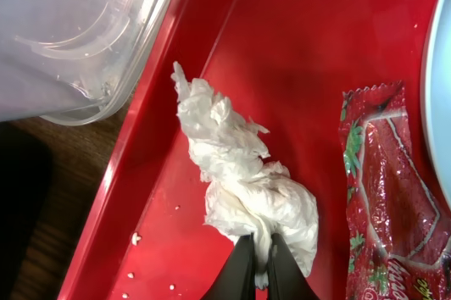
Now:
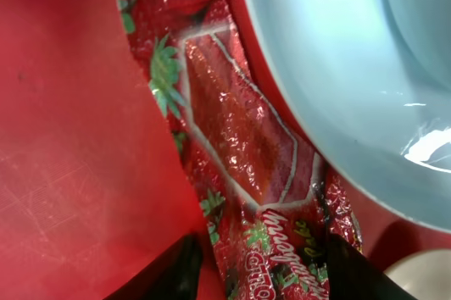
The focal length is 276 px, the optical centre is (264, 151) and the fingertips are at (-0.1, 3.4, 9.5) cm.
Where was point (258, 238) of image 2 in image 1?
[378, 279]
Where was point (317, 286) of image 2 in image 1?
out of view
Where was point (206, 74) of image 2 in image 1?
[376, 145]
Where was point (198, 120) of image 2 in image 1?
[364, 178]
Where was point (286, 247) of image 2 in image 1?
[401, 296]
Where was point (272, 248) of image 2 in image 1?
[388, 292]
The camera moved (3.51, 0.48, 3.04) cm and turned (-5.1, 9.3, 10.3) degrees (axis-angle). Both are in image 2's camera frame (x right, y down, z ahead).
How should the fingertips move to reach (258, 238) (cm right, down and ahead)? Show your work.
Same point in image 1: (378, 279)
Lens distortion: small
Without the rotation = (378, 279) rotated by (5.1, -9.3, -10.3) degrees = (343, 228)
Disparity in x = 343 - 258 = 85 px
Pixels from centre = 343 - 264 = 79 px
Depth = (focal length * move right - pixels from centre * move ahead) / disparity = (276 * 3.51 - 79 * 3.04) / 85 = (968.76 - 240.16) / 85 = 728.6 / 85 = 8.6 cm
Right of the camera = (x - centre x) * depth / focal length = (258 - 264) * 8.6 / 276 = -0.2 cm
Down from the camera = (y - centre y) * depth / focal length = (238 - 151) * 8.6 / 276 = 2.7 cm
From the fingertips = (right, down, depth) - fingertips = (-0.2, 2.7, 8.6) - (-0.1, 3.4, 9.5) = (-0.1, -0.7, -0.9) cm
Is that point where the fingertips would close? yes
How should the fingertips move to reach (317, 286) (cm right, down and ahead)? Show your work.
Same point in image 1: out of view, so can't triangulate
Depth by eye: about 10.1 cm
Right of the camera = (x - centre x) * depth / focal length = (317 - 264) * 10.1 / 276 = 1.9 cm
Down from the camera = (y - centre y) * depth / focal length = (286 - 151) * 10.1 / 276 = 4.9 cm
From the fingertips = (right, down, depth) - fingertips = (1.9, 4.9, 10.1) - (-0.1, 3.4, 9.5) = (2.0, 1.5, 0.6) cm
Is that point where the fingertips would close? maybe
